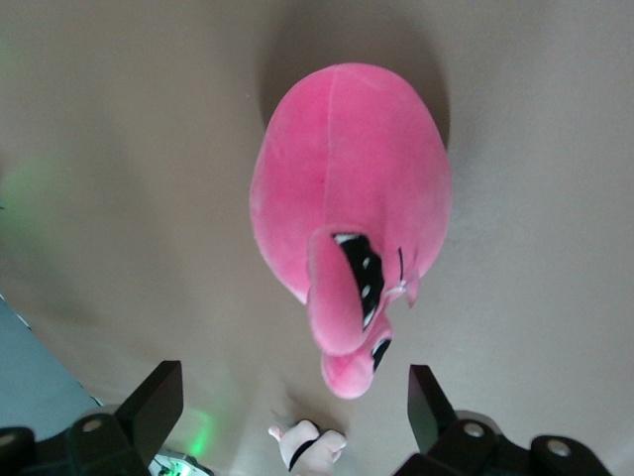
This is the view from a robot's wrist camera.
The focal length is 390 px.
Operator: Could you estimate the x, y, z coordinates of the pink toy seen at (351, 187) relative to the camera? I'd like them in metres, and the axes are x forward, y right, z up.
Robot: (0.206, 0.017, 0.029)
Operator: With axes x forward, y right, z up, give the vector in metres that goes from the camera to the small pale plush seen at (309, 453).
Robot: (0.670, -0.018, -0.371)
